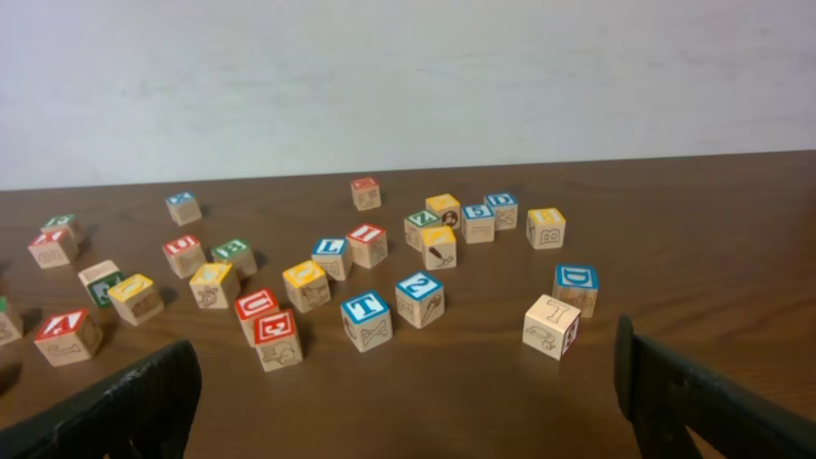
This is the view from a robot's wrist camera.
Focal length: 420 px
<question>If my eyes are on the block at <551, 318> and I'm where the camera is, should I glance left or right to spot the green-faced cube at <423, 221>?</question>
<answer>left</answer>
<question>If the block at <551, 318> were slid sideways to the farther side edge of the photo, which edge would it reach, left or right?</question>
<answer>left</answer>
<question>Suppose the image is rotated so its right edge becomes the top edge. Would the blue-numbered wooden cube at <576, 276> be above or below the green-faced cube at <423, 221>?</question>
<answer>above</answer>
